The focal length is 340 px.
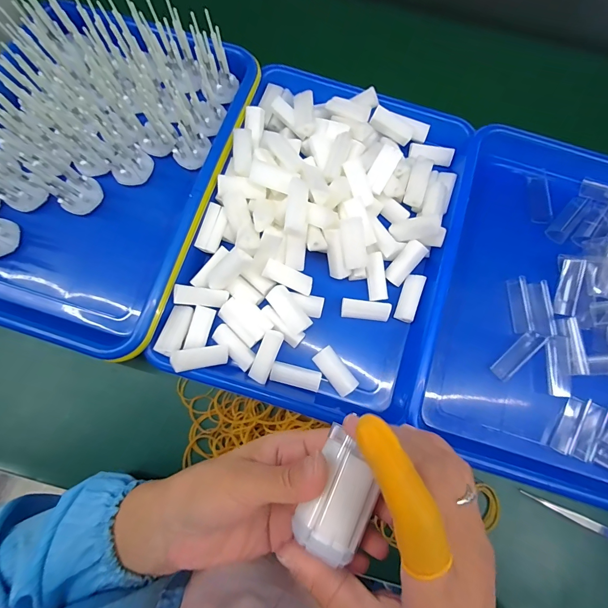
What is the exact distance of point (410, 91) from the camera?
5.376ft

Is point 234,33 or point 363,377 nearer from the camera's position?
point 363,377

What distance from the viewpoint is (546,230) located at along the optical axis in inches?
13.29

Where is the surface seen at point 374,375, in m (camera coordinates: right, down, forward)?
(0.068, 0.068, 0.321)

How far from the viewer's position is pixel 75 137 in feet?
1.088

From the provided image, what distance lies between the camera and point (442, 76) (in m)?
1.574

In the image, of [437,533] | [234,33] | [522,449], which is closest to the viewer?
[437,533]

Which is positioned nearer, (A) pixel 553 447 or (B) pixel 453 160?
(A) pixel 553 447

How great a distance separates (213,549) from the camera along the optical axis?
8.10 inches

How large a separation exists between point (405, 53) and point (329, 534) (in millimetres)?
1902

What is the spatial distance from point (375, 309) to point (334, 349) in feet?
0.179

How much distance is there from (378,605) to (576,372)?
0.270 metres

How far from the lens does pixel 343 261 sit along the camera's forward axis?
0.312 metres

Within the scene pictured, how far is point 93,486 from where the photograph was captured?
0.247 m

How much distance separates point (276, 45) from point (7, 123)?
57.28 inches

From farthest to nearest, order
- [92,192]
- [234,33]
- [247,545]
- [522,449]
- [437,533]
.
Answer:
[234,33]
[92,192]
[522,449]
[247,545]
[437,533]

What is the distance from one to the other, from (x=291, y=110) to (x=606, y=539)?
1.641ft

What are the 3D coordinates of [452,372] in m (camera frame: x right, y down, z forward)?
(0.141, 0.065, 0.315)

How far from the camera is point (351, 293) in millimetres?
330

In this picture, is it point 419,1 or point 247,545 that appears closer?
point 247,545

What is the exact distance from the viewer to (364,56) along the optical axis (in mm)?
1547

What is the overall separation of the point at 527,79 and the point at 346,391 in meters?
1.910

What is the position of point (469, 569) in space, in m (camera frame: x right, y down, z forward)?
(0.071, 0.114, 0.143)
